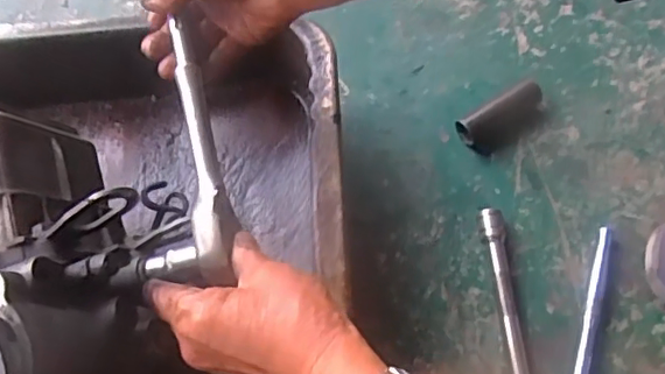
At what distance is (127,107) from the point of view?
25.26 inches

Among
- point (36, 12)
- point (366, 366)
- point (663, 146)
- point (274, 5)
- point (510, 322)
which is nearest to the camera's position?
point (366, 366)

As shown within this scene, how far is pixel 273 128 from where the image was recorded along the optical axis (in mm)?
625

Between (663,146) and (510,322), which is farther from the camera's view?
(663,146)

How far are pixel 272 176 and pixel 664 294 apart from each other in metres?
0.34

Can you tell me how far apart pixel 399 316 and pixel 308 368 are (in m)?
0.21

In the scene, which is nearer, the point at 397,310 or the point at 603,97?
the point at 397,310

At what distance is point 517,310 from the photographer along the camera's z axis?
543 mm

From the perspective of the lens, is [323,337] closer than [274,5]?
Yes

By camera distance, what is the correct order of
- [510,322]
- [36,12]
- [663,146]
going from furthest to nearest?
[36,12] → [663,146] → [510,322]

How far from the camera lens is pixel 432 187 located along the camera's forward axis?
0.60 m

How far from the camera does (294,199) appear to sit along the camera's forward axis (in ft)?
1.93

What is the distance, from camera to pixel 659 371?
504mm

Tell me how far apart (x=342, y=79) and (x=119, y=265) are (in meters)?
0.30

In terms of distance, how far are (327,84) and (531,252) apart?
0.23 metres

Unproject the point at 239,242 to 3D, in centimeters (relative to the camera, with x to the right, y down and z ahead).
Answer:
(-5.7, 3.5, 40.8)

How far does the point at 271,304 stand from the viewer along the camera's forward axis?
1.124 feet

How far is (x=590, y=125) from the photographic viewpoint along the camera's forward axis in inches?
24.02

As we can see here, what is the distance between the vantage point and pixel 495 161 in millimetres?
607

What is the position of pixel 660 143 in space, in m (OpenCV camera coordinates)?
(0.294, -0.038, 0.590)

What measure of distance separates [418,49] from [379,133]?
0.10 m

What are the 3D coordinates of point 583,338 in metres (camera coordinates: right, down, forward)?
(0.198, 0.119, 0.513)

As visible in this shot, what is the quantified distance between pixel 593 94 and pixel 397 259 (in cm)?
24.7
